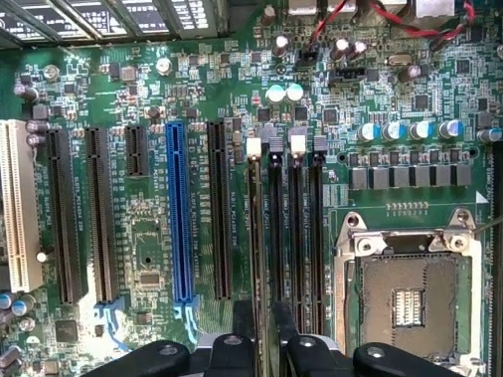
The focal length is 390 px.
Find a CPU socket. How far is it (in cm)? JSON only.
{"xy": [409, 299], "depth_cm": 20.4}
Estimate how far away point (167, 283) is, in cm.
21.0
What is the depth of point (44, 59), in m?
0.20
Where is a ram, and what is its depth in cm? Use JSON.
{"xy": [257, 258], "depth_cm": 20.4}
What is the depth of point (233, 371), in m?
0.09
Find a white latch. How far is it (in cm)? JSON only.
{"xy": [252, 145], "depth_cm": 18.4}
